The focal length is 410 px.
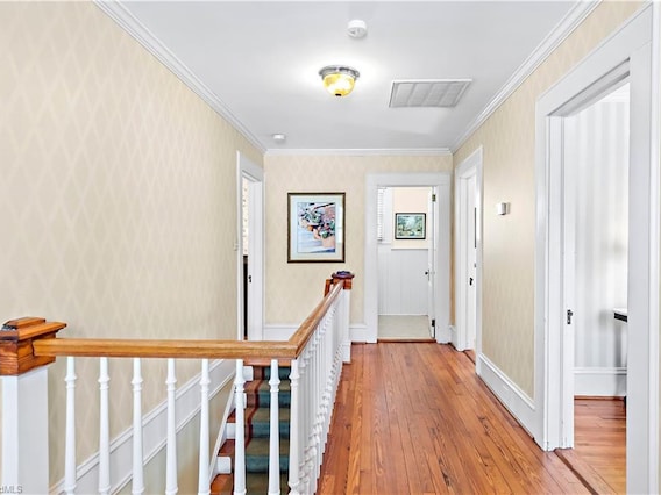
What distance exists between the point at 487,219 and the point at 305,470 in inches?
111

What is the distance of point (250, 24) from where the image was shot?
2.26 m

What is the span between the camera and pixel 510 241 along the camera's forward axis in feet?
10.4

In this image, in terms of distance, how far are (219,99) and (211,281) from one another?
154 centimetres

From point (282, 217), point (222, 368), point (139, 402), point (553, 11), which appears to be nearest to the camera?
point (139, 402)

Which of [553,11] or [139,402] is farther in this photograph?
[553,11]

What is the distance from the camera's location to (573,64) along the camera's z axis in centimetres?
218

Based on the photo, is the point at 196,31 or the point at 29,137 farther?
the point at 196,31

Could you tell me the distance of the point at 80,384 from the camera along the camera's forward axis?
1.88 metres

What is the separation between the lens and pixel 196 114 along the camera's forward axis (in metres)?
3.15

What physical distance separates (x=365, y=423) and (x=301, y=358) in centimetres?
156

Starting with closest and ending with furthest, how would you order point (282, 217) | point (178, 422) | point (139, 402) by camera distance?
point (139, 402), point (178, 422), point (282, 217)

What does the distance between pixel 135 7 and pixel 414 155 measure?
12.7 ft

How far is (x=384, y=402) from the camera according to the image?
337cm

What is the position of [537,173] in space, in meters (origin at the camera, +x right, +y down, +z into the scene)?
(1.37, -0.49, 2.64)

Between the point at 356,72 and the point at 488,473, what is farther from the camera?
the point at 356,72

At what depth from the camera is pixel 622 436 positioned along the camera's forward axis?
271 centimetres

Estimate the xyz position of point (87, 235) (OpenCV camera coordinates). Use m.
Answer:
(-1.14, -0.06, 1.94)

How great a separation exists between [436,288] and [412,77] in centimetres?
314

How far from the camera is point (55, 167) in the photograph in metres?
1.74

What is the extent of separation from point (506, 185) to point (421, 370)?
209cm

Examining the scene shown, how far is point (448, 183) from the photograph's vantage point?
5.30 m

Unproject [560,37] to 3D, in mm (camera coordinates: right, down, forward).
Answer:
(1306, -1193, 2258)
